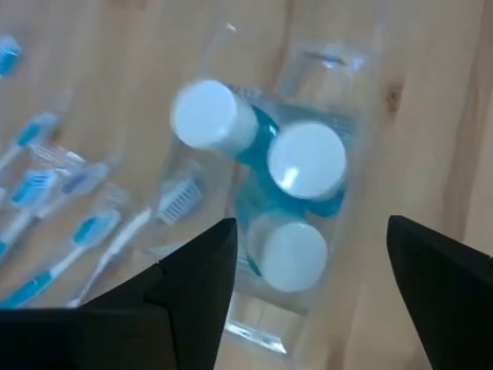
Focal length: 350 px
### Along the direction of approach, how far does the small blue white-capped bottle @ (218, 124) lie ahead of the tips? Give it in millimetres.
Around 18 mm.

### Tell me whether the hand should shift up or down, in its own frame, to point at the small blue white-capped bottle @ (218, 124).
Up.

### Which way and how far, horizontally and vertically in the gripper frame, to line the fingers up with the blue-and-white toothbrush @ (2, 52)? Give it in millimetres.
224 mm to the left, then 52 mm up.

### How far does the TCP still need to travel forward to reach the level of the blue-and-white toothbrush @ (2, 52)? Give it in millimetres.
Around 177 mm.

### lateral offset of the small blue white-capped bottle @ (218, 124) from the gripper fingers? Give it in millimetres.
33 mm to the left.

